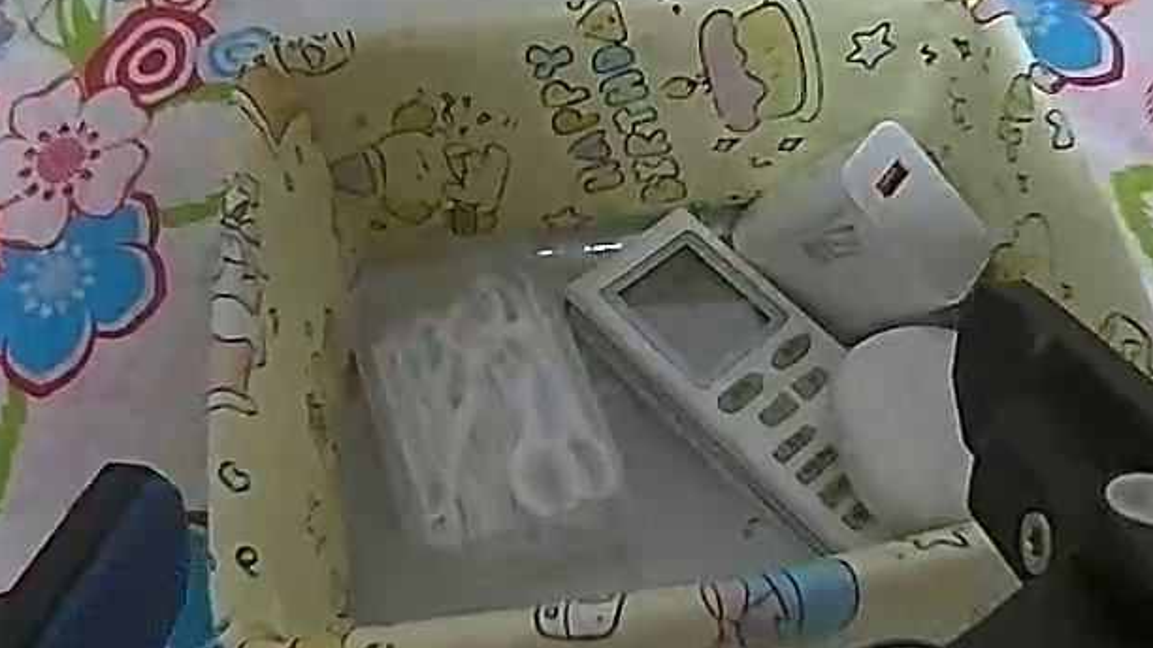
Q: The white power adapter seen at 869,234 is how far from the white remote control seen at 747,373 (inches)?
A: roughly 1.9 in
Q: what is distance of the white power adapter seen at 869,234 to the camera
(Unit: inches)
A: roughly 11.1 in
